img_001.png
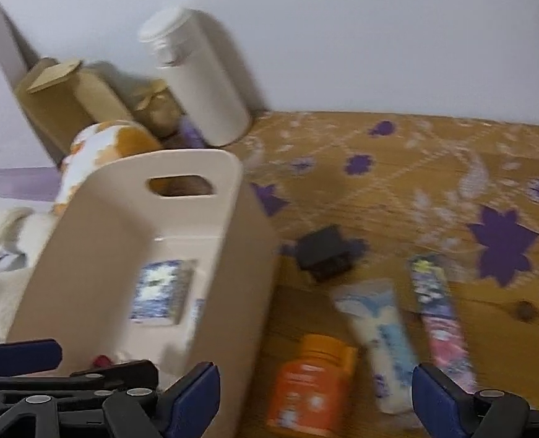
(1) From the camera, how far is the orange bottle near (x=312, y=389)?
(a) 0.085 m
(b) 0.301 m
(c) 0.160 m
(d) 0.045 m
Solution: (b) 0.301 m
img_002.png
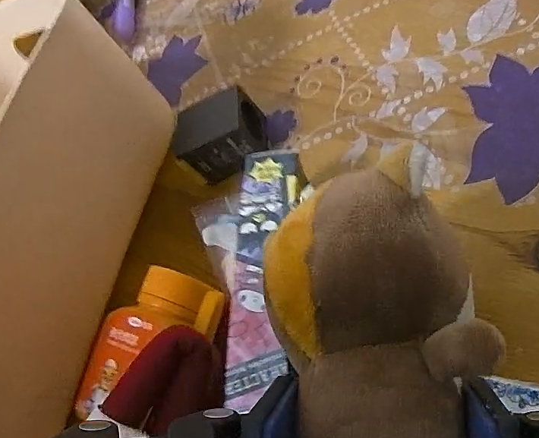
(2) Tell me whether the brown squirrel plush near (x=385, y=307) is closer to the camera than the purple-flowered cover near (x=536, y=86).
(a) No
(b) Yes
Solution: (b) Yes
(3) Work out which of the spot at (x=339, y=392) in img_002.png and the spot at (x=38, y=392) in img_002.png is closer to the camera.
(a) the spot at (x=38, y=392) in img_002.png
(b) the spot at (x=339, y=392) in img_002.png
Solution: (b) the spot at (x=339, y=392) in img_002.png
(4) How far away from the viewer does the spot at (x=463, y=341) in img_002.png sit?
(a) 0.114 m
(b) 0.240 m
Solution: (a) 0.114 m
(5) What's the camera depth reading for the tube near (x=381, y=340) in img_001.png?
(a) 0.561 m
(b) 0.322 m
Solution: (b) 0.322 m
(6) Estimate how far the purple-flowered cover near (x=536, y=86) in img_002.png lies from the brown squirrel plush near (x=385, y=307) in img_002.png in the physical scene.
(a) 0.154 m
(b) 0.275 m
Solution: (a) 0.154 m
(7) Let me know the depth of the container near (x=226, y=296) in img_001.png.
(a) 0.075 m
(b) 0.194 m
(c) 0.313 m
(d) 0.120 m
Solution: (c) 0.313 m
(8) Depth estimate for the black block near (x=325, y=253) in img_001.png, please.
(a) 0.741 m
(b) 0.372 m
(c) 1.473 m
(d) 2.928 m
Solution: (b) 0.372 m
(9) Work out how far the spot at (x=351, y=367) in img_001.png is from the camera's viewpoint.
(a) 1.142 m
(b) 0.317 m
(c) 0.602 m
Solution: (b) 0.317 m
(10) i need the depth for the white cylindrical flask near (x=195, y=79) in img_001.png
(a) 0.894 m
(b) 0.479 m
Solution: (b) 0.479 m
